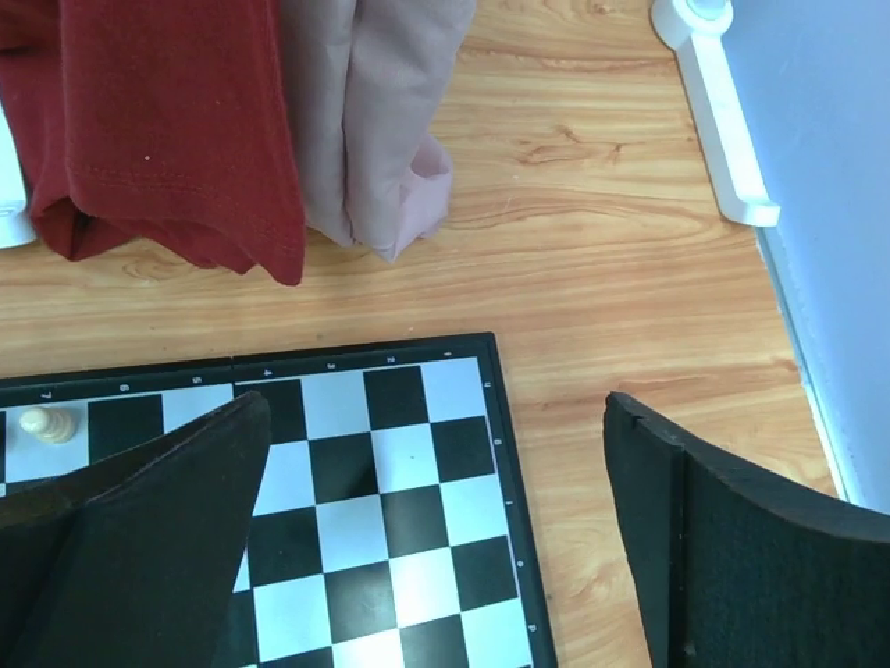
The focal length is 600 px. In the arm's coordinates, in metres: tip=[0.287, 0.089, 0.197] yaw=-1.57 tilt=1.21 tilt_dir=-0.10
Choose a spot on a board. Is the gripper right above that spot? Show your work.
Board: at (388, 578)
Spot straight below the gripper: (358, 473)
Offset right in the picture: about 0.017 m
Offset up in the picture: about -0.049 m
Picture right, in the arm's axes = (cos(yaw), sin(yaw)) = (cos(-1.57), sin(-1.57)) = (0.001, -1.000)
Picture up, in the arm's axes = (-sin(yaw), cos(yaw)) = (1.000, 0.001)
Move = offset right * picture right + offset up * picture up = 0.017 * (0.001, -1.000) + (-0.049) * (1.000, 0.001) = (-0.049, -0.017) m
Goal = tip + move = (0.287, 0.089) + (-0.049, -0.017) = (0.238, 0.072) m
Length of the move = sqrt((-0.049)^2 + (-0.017)^2) = 0.052 m
Lined up (within 0.02 m)? 0.052 >= 0.02, so no
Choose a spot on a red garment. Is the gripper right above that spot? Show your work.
Red garment: at (138, 82)
Spot straight below the gripper: (358, 473)
Offset right in the picture: about -0.084 m
Offset up in the picture: about 0.087 m
Picture right, in the arm's axes = (cos(yaw), sin(yaw)) = (cos(-1.57), sin(-1.57)) = (0.001, -1.000)
Picture up, in the arm's axes = (-sin(yaw), cos(yaw)) = (1.000, 0.001)
Move = offset right * picture right + offset up * picture up = -0.084 * (0.001, -1.000) + 0.087 * (1.000, 0.001) = (0.087, 0.084) m
Goal = tip + move = (0.287, 0.089) + (0.087, 0.084) = (0.374, 0.173) m
Length of the move = sqrt(0.087^2 + 0.084^2) = 0.121 m
Lined up (within 0.02 m)? 0.121 >= 0.02, so no
